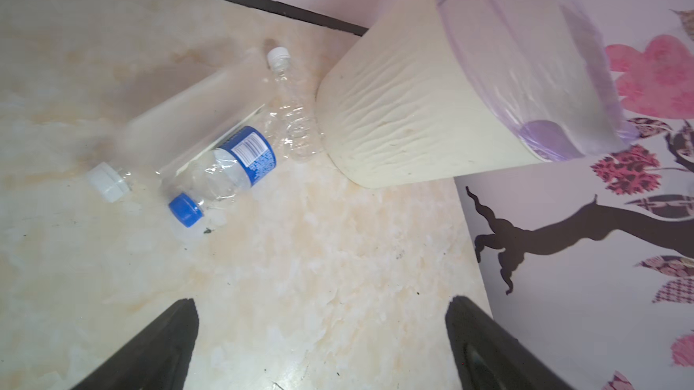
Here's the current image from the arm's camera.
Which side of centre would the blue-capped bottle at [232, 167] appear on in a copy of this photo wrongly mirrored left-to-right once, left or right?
right

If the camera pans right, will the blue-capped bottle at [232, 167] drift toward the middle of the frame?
no

